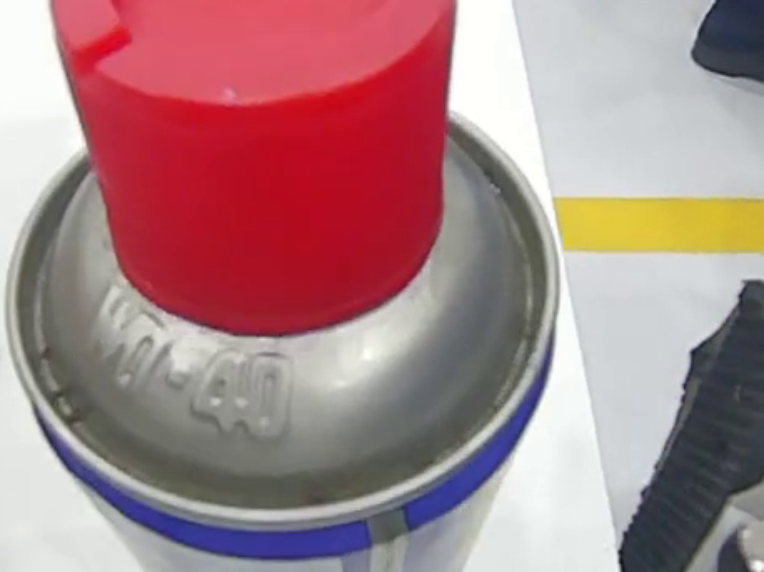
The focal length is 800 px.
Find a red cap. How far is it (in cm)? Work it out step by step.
Position in the image: (256, 27)
Opposite edges: (75, 100), (446, 100)
Apparent size = 446 − 75 = 371 px
Real size ≈ 2.8 cm
Depth = focal length × real size / apparent size = 800 × 2.8 / 371 = 6.0 cm
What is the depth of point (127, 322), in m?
0.08
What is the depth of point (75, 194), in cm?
8.5
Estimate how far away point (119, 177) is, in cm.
6.3
